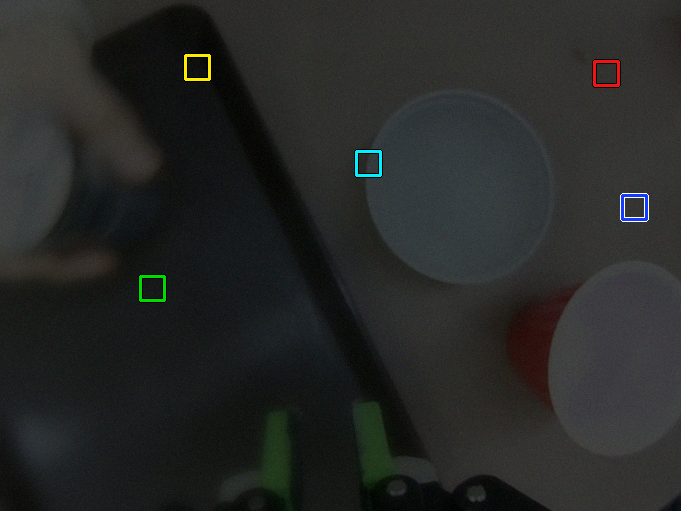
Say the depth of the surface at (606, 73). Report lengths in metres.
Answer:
That's 0.335 m.
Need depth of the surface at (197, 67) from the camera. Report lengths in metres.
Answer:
It's 0.306 m away.
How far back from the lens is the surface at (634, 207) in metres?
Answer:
Its depth is about 0.332 m.
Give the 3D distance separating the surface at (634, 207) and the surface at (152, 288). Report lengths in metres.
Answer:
Somewhere around 0.332 m.
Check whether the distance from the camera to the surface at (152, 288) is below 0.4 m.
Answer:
yes
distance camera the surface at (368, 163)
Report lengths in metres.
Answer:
Depth: 0.293 m.
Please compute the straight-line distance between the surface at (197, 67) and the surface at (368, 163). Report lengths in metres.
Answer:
Somewhere around 0.127 m.
